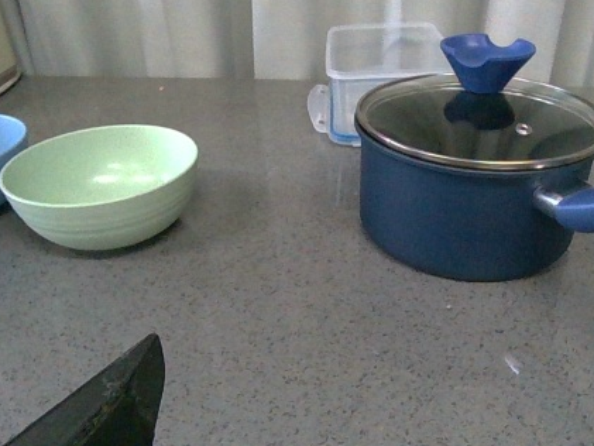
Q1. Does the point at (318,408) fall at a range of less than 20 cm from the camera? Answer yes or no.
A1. No

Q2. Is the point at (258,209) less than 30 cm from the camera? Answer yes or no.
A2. No

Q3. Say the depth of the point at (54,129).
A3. 63.4 cm

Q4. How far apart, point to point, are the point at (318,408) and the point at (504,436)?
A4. 9.2 cm

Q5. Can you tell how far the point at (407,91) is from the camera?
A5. 41.8 cm

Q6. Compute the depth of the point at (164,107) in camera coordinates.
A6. 68.0 cm

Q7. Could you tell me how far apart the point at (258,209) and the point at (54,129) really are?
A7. 30.5 cm

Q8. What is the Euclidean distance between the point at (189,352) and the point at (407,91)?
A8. 24.3 cm

